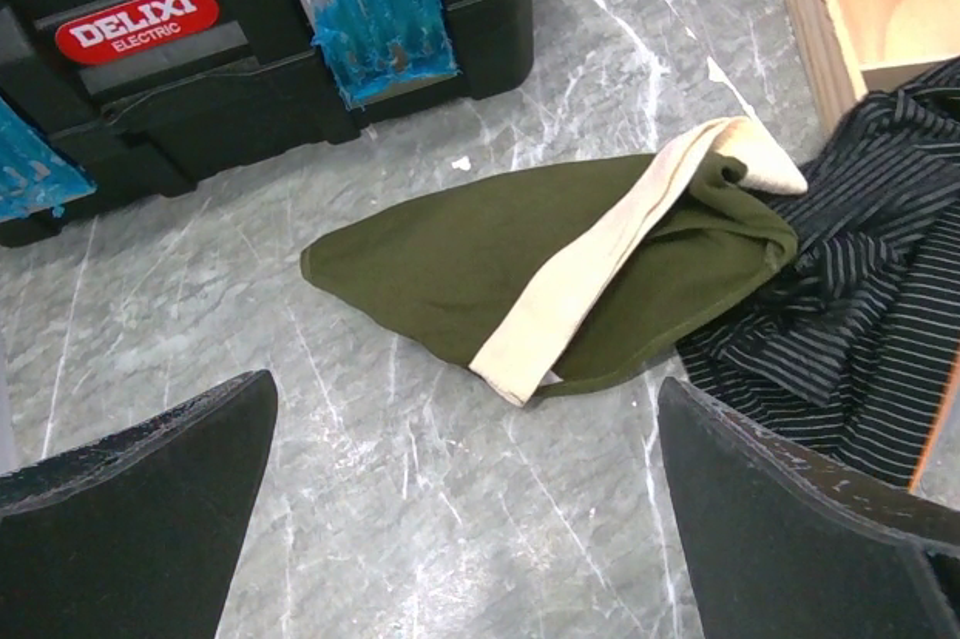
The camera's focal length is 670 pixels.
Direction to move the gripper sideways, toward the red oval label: left.
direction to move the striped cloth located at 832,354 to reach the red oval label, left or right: left
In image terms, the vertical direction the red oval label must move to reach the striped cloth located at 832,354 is down.
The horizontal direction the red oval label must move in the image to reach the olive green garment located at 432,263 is right.
